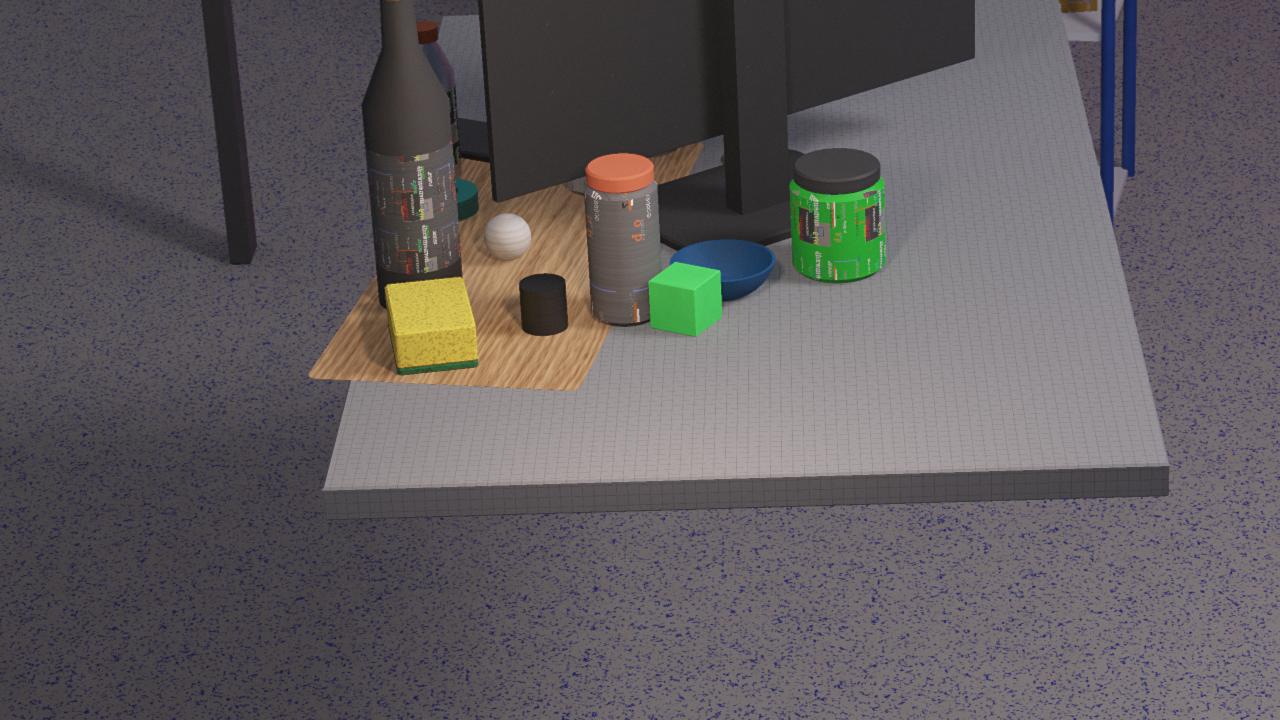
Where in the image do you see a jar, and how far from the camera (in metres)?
(622,237), 2.913 metres

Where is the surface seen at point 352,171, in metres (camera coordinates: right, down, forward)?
(-0.453, -0.297, 5.359)

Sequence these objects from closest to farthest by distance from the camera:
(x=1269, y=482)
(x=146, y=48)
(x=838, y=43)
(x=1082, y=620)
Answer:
1. (x=838, y=43)
2. (x=1082, y=620)
3. (x=1269, y=482)
4. (x=146, y=48)

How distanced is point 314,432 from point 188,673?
628mm

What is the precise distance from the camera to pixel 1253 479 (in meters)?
4.266

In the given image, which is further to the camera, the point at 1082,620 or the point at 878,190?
the point at 1082,620

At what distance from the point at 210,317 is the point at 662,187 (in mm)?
1783

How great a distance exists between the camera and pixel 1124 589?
402.9 cm

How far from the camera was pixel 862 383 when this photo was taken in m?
2.830

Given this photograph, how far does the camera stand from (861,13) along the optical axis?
10.431 ft

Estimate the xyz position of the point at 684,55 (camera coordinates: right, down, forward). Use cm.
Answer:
(4.0, -27.5, 307.5)

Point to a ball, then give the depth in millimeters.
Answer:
(507,236), 3072 millimeters

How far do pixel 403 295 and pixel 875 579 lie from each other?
1281 mm

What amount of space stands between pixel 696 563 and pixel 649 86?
118.5 cm

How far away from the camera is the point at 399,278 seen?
298.8cm

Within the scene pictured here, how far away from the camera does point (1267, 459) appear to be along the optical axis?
431.3 centimetres

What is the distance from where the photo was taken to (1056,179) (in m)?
3.209

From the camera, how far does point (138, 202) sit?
17.342ft
